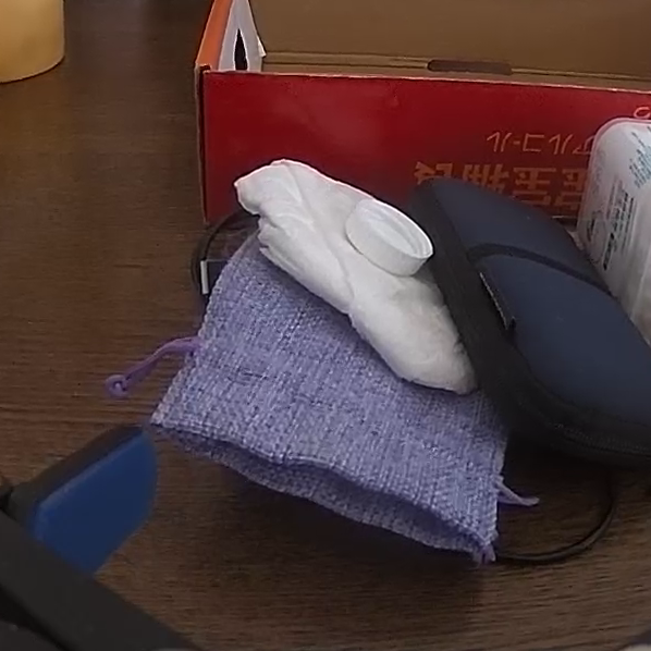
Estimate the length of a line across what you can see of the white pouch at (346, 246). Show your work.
Real size ~ 8.8 cm
Opposite edges: (260, 169), (464, 351)
Size in pixels = sqrt((464 - 260)**2 + (351 - 169)**2) = 273 px
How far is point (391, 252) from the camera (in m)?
0.258
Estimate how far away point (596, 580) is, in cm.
20.4
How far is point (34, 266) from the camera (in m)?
0.308
